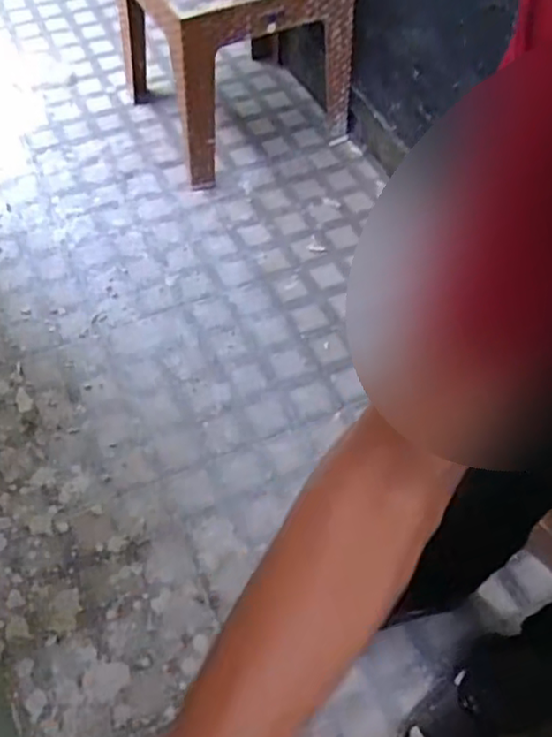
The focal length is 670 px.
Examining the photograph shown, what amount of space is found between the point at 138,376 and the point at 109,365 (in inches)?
2.69

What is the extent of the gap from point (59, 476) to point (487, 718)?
0.823 m

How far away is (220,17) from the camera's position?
4.452 feet

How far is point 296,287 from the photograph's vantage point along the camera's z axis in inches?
60.92

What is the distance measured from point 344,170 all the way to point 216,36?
0.501 meters

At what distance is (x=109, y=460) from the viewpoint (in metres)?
1.288

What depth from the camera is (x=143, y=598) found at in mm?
1146

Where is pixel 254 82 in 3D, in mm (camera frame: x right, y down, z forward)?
(-61, -814, 1913)

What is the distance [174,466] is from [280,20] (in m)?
0.959

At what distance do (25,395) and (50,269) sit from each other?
343 millimetres

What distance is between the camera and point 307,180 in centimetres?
173.0

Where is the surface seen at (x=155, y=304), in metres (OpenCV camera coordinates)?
(-0.273, -0.144, 1.503)

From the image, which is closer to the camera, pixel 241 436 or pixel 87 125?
pixel 241 436

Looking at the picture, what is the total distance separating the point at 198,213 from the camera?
164.1 cm

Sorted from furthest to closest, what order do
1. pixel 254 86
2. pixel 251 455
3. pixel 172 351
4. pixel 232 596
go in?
pixel 254 86
pixel 172 351
pixel 251 455
pixel 232 596

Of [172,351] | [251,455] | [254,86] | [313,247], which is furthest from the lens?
[254,86]

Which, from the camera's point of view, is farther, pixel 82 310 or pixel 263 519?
pixel 82 310

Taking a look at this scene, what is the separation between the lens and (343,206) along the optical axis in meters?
1.697

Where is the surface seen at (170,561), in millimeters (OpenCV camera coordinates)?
(-189, 344, 1192)

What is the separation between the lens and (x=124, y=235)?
1.611m

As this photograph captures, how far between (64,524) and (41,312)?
49.9cm

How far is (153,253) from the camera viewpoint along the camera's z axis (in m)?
1.580

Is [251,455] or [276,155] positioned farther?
[276,155]
